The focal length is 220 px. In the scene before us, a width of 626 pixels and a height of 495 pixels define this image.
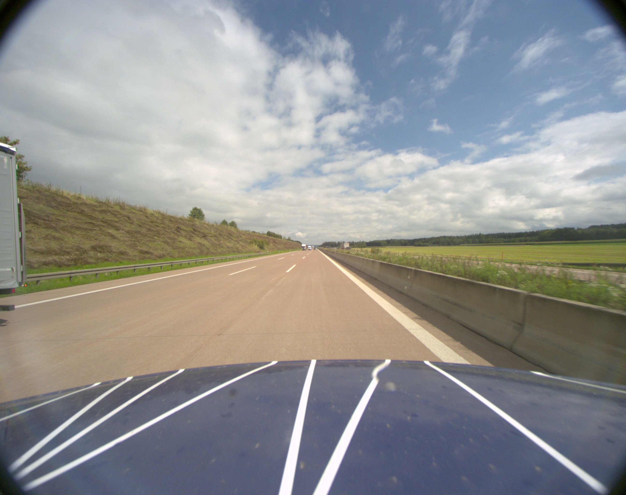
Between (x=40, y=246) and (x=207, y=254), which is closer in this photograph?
(x=40, y=246)

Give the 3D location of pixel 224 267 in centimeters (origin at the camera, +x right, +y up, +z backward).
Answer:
(-843, -166, -2053)

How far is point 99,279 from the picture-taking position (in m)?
13.1

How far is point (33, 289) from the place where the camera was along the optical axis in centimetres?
504

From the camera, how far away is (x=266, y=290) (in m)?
8.83

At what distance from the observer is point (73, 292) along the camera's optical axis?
1001 centimetres

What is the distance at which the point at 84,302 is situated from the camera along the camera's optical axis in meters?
7.88

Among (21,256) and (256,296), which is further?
(256,296)

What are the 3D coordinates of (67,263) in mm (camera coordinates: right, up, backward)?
(-17306, -975, -15454)

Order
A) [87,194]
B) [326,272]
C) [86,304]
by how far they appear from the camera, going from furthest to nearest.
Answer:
[87,194], [326,272], [86,304]

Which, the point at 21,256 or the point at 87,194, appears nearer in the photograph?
the point at 21,256

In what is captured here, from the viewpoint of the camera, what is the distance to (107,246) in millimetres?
20225

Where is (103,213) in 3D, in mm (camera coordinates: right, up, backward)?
(-24859, 4252, -25937)

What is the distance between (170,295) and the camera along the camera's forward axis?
846 cm

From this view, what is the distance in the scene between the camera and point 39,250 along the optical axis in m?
5.11

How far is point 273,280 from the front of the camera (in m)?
11.3

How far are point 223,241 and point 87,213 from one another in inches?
1012

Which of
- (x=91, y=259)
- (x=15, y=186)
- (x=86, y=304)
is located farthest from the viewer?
(x=91, y=259)

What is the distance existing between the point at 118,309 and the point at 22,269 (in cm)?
228

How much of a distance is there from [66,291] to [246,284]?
851cm

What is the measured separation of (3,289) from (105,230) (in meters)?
23.8

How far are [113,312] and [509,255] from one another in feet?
257

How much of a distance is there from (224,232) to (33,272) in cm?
5819
